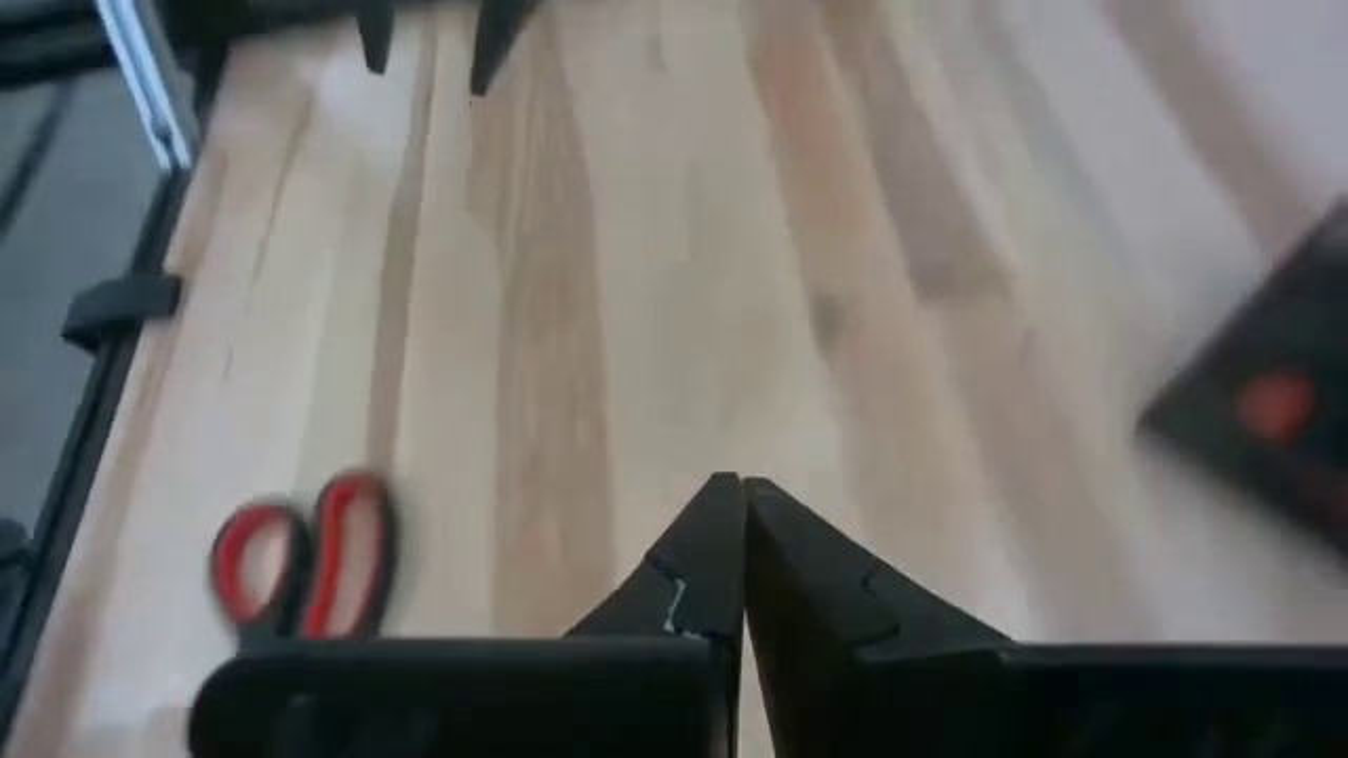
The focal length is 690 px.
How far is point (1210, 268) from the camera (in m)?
0.264
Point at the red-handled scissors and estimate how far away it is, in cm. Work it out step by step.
Position in the image: (283, 613)
Edge pixels: (211, 568), (394, 550)
Size in pixels = √((394 − 211)² + (568 − 550)²) = 184 px
Actual size ≈ 7.1 cm
Distance = focal length × actual size ÷ size in pixels = 690 × 7.1 ÷ 184 = 26.6 cm
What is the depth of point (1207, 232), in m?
0.271
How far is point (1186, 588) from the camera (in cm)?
21.4
